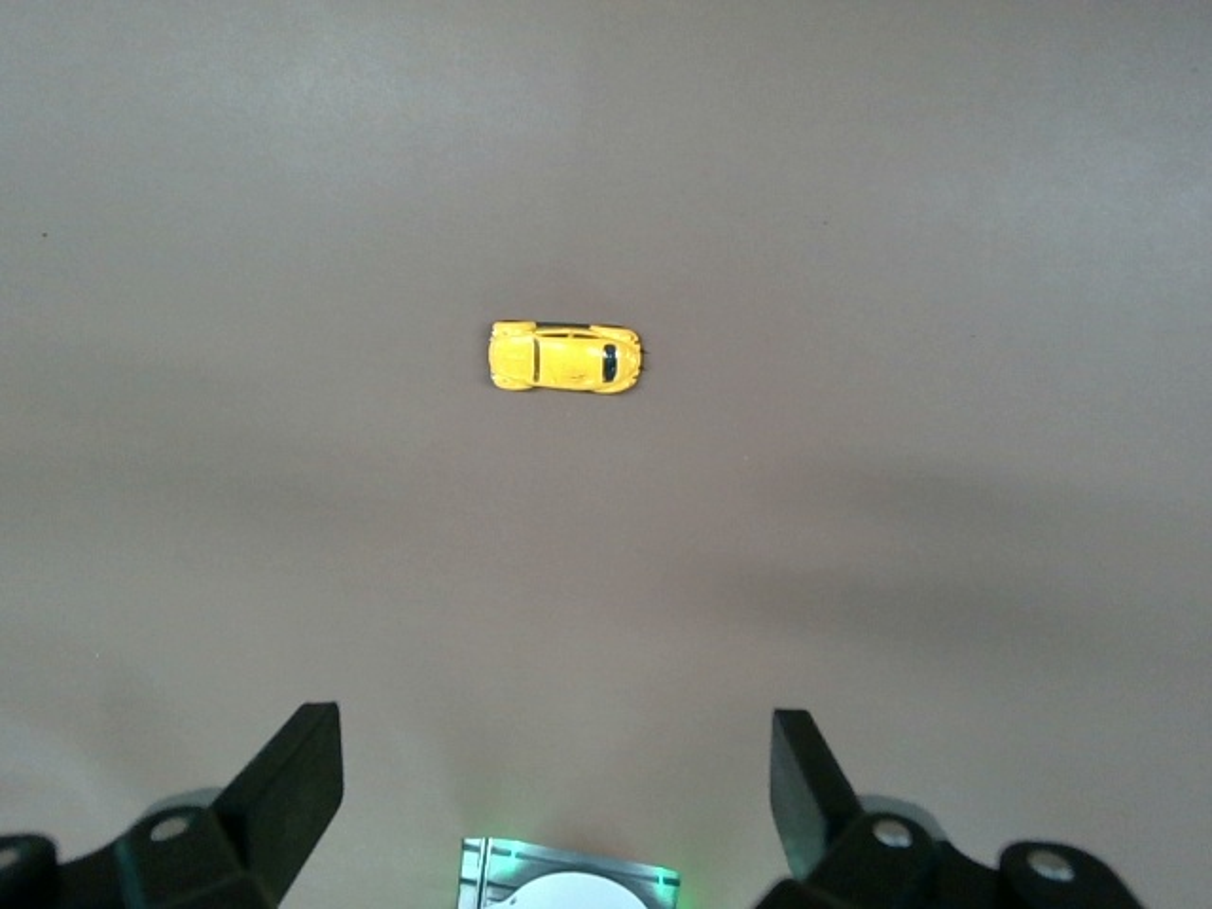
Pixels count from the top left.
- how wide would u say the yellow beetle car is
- I'd put it at 4.4 centimeters.
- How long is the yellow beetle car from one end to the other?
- Best guess, 10.4 centimeters.
